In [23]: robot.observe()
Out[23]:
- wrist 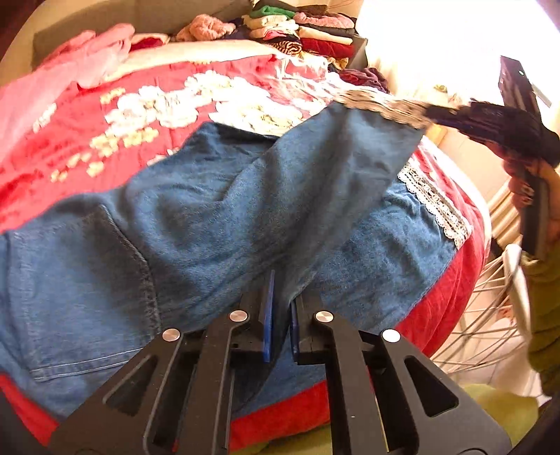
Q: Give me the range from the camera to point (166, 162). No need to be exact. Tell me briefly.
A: Approximately 6 inches.
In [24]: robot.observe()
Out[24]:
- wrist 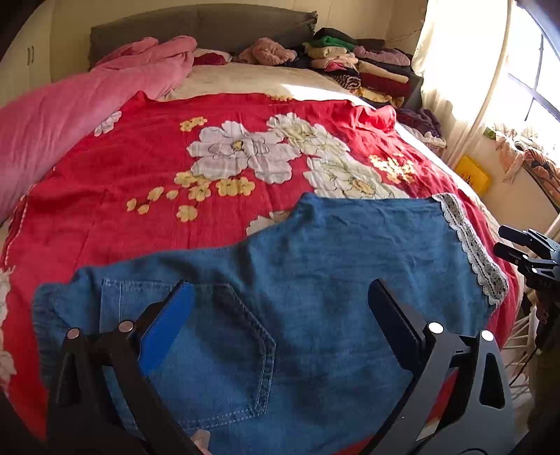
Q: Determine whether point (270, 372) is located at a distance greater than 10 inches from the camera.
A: No.
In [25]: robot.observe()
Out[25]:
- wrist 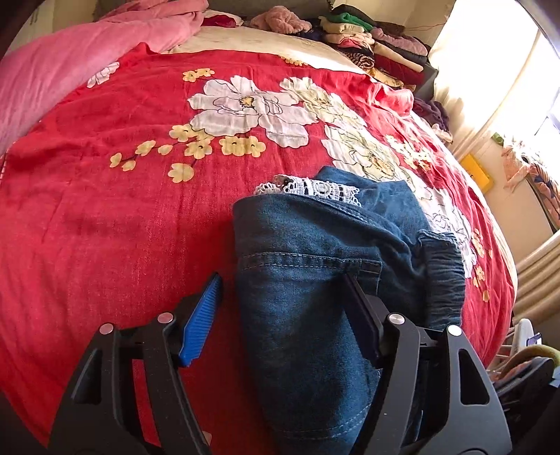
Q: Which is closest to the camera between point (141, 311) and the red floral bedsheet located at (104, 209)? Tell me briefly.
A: Looks like point (141, 311).
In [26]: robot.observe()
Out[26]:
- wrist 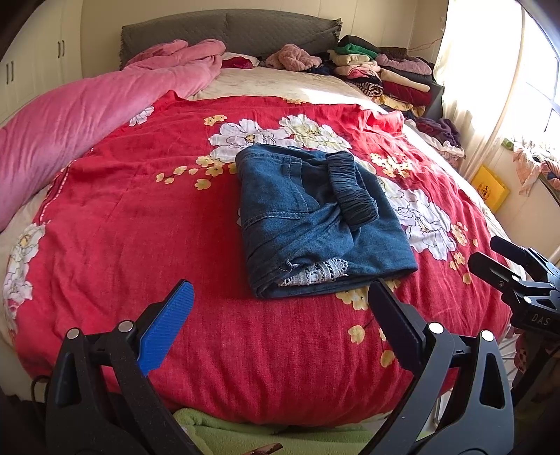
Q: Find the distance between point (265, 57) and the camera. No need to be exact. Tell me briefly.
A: Around 60 inches.
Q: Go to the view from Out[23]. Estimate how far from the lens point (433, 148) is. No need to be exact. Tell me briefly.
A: About 17 inches.
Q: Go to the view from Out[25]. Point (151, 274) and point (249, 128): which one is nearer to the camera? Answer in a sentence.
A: Point (151, 274) is the nearer one.
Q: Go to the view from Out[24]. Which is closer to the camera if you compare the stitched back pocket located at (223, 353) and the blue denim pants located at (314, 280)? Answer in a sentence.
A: The stitched back pocket is closer to the camera.
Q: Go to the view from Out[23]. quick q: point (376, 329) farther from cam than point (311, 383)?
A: Yes.
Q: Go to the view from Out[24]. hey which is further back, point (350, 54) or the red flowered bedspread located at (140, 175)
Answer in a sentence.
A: Point (350, 54) is the farther one.
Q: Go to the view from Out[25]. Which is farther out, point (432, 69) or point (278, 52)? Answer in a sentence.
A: The farther one is point (432, 69).
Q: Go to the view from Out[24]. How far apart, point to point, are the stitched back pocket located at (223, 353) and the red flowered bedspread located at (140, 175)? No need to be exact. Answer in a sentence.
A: My estimate is 9 inches.
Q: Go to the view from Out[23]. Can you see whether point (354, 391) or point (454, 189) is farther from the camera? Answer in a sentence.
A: My answer is point (454, 189).
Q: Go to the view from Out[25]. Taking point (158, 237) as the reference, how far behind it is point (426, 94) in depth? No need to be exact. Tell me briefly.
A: Estimated 45 inches.
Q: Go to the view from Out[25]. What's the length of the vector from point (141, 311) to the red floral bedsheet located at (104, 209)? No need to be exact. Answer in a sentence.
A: My estimate is 3 inches.
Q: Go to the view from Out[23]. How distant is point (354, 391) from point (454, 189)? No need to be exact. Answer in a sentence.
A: They're about 14 inches apart.
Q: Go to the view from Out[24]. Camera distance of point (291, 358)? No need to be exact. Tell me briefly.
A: Approximately 5 inches.
